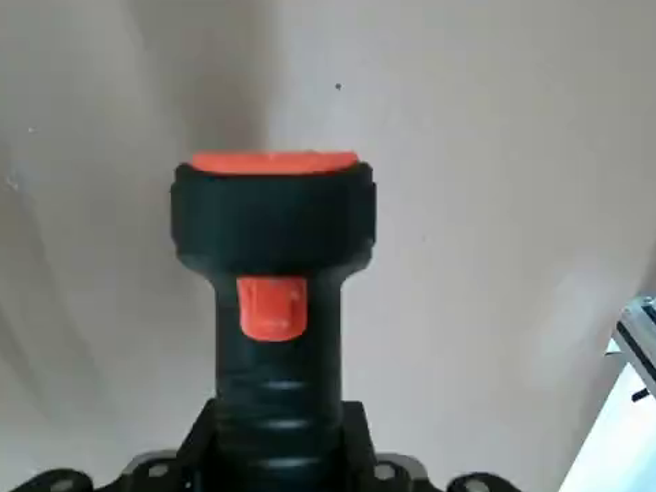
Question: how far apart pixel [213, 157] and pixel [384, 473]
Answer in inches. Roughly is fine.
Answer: 3

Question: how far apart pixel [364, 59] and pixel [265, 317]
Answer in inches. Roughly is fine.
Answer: 9

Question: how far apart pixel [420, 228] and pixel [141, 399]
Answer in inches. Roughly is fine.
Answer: 11

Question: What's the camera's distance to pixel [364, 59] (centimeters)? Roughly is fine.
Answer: 31

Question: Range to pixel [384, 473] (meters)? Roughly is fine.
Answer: 0.11

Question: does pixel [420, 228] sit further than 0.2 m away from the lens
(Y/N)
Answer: Y.

